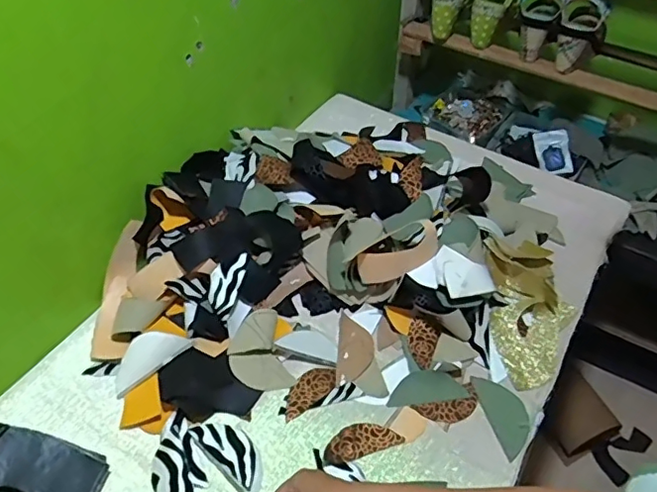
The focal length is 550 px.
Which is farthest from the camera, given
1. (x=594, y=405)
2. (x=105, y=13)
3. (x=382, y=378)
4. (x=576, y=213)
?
(x=594, y=405)

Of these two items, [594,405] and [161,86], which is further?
[594,405]

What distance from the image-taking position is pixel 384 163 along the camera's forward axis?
950 mm

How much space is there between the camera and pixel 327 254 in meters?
0.80

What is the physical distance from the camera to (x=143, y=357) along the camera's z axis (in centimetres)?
73.1

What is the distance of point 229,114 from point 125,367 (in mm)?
410

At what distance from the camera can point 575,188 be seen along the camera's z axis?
0.94m

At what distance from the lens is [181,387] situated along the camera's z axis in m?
0.70

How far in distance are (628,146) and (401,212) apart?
624 mm

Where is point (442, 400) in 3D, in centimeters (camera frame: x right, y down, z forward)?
(14.9, 20.2, 71.4)

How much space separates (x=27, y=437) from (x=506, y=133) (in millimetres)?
1039

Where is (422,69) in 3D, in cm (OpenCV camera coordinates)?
(23.8, -44.3, 137.5)

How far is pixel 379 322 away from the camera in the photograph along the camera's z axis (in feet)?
2.57

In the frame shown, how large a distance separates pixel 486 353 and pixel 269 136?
517 mm

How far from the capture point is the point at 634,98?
3.183 feet

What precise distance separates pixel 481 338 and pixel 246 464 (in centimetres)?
35.4

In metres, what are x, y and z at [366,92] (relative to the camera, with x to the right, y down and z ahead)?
(0.085, -0.341, 1.223)

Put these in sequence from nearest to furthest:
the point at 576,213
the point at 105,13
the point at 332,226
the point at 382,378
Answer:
the point at 105,13, the point at 382,378, the point at 332,226, the point at 576,213

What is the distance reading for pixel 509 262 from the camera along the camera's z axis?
797mm

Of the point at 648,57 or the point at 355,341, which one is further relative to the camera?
the point at 648,57

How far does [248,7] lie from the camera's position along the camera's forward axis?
815 mm

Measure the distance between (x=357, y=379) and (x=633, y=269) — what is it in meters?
0.68
